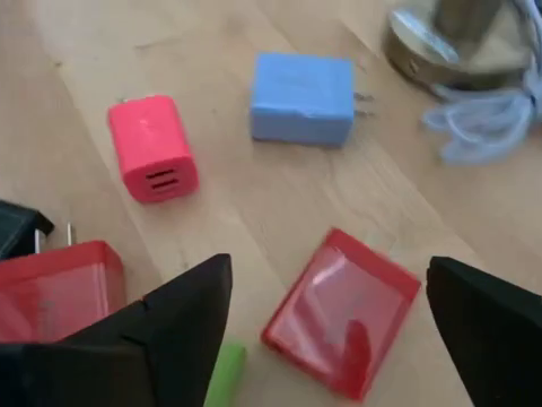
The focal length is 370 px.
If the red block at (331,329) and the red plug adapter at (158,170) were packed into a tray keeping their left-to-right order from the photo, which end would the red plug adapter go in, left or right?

Left

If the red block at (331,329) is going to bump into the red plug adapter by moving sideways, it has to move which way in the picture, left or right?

Left

